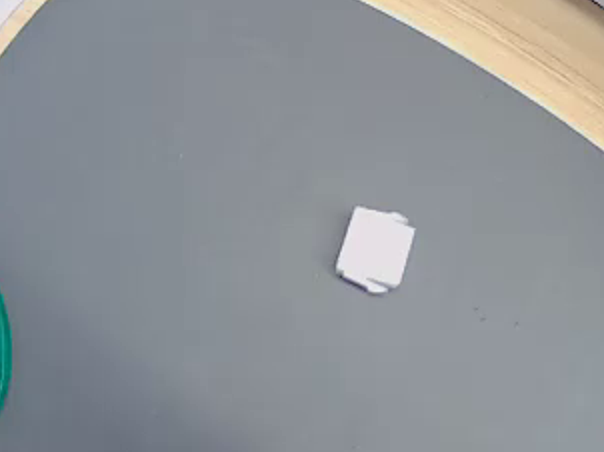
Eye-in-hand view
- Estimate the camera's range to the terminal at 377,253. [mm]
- Close to 214 millimeters.
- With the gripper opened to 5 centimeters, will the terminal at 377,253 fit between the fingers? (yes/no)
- yes
